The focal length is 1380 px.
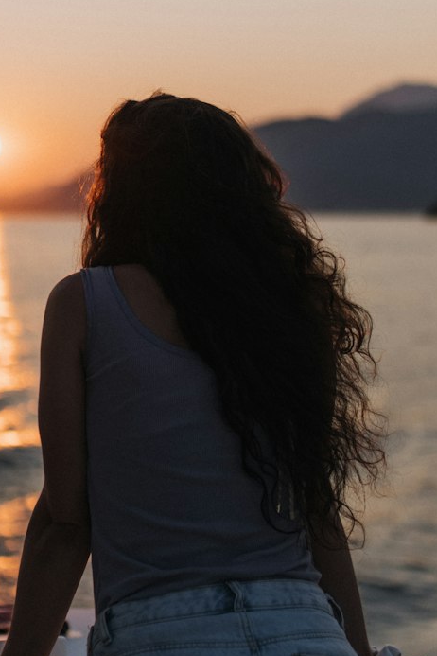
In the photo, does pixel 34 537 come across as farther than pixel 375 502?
No

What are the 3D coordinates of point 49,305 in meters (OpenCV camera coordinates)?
(-0.22, -0.03, 1.84)

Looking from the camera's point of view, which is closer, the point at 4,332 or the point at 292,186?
the point at 292,186

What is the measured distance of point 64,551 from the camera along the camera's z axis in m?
1.95

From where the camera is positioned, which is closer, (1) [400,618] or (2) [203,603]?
(2) [203,603]

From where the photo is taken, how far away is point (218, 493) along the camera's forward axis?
5.99ft

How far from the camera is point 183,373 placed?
184 cm

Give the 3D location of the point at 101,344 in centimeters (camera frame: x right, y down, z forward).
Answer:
(-16, 2, 186)

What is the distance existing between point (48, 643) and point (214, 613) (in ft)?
0.91

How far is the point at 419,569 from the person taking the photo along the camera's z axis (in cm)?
1417

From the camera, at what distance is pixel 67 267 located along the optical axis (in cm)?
7583

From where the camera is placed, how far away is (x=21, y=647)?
6.28 ft

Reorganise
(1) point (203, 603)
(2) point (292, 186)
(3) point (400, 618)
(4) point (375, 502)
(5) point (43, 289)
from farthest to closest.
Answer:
(5) point (43, 289), (4) point (375, 502), (3) point (400, 618), (2) point (292, 186), (1) point (203, 603)

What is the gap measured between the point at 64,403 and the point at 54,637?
0.33 m

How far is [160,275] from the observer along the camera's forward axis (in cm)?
191

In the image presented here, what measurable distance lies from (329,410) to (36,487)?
15.2 m

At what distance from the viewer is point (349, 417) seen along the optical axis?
2043mm

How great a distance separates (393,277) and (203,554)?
58.5m

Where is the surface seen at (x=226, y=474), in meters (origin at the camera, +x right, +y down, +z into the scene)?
(0.01, 0.19, 1.82)

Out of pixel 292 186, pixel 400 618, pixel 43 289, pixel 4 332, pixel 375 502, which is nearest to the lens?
pixel 292 186

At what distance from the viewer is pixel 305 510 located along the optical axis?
1.89m

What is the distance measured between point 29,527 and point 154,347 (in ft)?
1.17

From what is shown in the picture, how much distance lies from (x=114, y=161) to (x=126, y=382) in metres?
0.40
